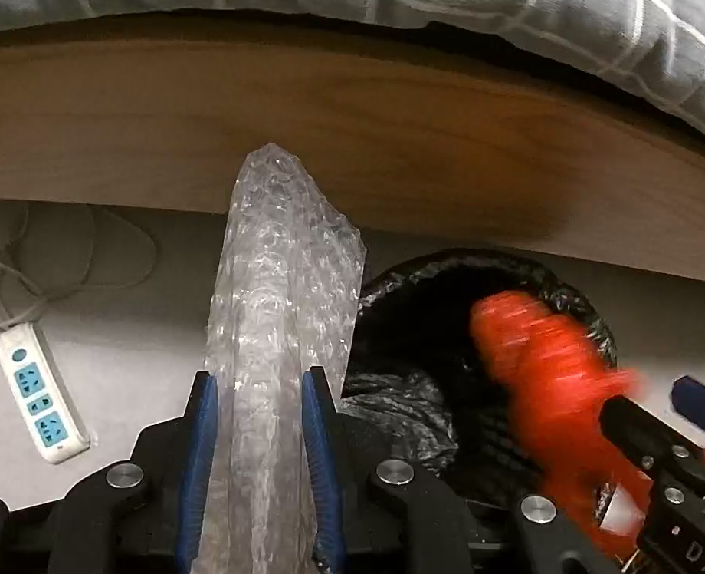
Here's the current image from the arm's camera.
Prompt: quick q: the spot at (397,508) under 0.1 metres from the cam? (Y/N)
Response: Y

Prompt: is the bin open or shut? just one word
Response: open

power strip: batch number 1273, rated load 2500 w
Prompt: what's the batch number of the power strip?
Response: batch number 1273

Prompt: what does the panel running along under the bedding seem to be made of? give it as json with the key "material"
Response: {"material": "wood"}

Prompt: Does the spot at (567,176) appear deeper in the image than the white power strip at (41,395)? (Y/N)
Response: N

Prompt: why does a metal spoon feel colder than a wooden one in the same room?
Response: metal conducts heat away from your hand faster than wood does.

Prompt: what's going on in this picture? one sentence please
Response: a black gripper with blue pads is holding some clear bubble wrap near a black-lined bin, with a blurry red object to the right and a power strip on the floor to the left.

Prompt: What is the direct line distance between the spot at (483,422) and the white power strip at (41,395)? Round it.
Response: Roughly 0.50 metres in a straight line.

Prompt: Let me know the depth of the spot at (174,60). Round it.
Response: I'd say 0.17 metres.

